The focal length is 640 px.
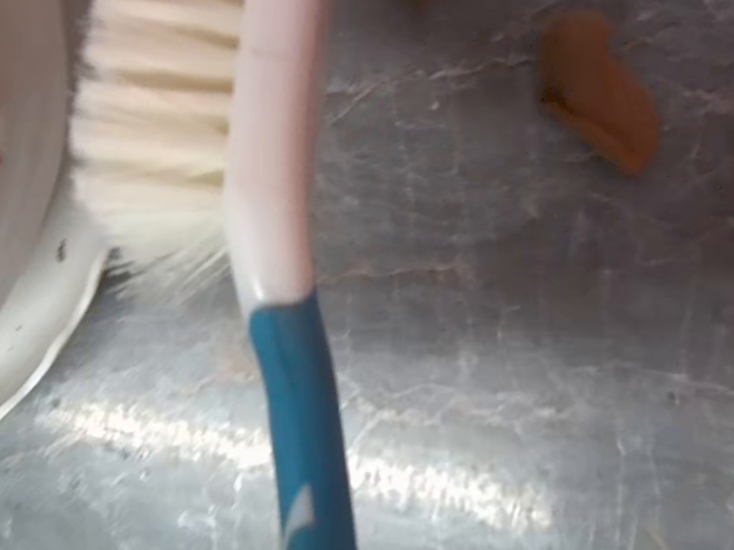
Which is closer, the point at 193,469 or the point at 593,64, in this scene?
the point at 593,64

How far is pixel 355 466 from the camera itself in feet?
0.598

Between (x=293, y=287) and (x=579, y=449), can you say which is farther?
(x=579, y=449)

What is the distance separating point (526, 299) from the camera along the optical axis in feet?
0.571

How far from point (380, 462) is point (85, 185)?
11.6 cm

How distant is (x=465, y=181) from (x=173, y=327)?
0.295 feet

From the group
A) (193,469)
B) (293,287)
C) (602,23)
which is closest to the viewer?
(293,287)

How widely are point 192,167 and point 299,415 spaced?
0.039m

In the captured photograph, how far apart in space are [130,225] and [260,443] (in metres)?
0.103

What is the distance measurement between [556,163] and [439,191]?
30mm

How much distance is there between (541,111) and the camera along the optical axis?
0.168m

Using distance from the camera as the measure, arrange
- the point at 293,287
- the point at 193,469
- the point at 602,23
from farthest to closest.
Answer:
the point at 193,469
the point at 602,23
the point at 293,287

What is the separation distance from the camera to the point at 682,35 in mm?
164

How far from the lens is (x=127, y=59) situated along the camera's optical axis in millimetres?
95

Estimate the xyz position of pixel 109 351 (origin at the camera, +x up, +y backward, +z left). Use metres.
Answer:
(-0.021, -0.182, 0.076)

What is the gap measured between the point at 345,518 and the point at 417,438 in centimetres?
10.7

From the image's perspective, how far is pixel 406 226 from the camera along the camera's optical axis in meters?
0.173

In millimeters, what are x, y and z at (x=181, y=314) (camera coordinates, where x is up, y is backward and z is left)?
(-10, -180, 54)

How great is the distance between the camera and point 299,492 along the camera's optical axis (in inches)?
2.97

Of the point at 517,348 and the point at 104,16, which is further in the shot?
the point at 517,348

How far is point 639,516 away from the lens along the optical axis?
0.180 meters

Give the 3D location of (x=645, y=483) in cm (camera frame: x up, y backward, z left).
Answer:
(-5.2, -17.8, -7.3)

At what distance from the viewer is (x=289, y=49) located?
0.084 metres
